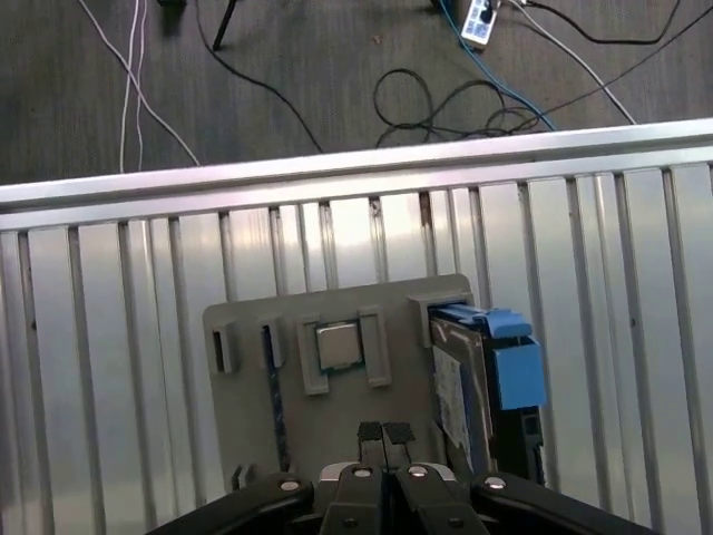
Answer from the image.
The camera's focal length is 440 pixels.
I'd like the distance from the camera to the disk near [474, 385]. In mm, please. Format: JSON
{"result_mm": 212}
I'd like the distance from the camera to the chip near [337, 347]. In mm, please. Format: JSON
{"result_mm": 331}
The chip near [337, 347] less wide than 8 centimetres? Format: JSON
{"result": true}
